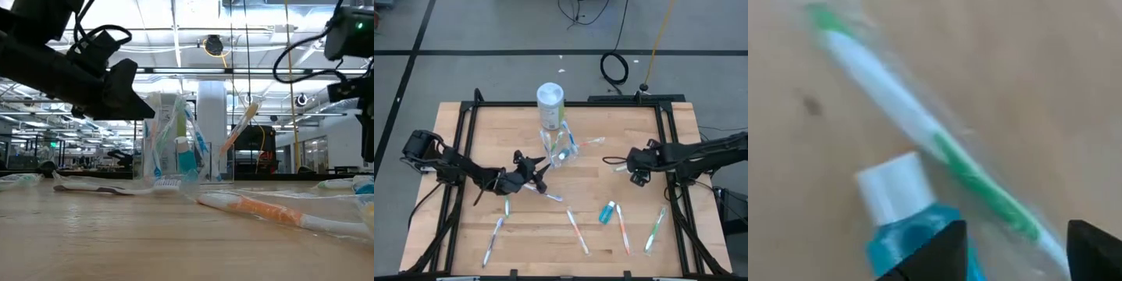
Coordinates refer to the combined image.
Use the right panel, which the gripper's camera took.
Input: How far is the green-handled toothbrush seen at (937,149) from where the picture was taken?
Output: Around 149 millimeters.
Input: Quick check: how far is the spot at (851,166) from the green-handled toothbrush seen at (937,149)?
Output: Around 32 millimeters.
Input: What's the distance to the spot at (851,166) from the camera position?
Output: Roughly 146 millimeters from the viewpoint.
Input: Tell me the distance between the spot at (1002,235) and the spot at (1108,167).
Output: Around 56 millimeters, point to point.
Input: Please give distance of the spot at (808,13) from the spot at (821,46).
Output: Best guess: 12 millimeters.
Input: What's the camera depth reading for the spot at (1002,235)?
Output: 153 millimeters.
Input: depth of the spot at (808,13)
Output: About 143 millimeters.
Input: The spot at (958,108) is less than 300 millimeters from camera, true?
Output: Yes.
